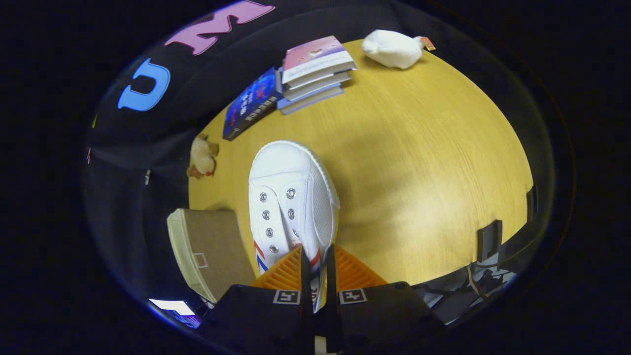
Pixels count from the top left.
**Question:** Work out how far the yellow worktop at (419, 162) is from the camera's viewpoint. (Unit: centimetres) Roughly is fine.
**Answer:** 24

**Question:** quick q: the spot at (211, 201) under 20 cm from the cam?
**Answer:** no

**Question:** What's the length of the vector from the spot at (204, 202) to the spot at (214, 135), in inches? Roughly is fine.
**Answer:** 13

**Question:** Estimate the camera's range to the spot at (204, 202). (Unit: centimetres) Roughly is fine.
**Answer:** 52

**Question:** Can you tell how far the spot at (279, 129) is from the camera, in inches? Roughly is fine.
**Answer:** 15

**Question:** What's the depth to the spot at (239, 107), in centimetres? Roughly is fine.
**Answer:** 42

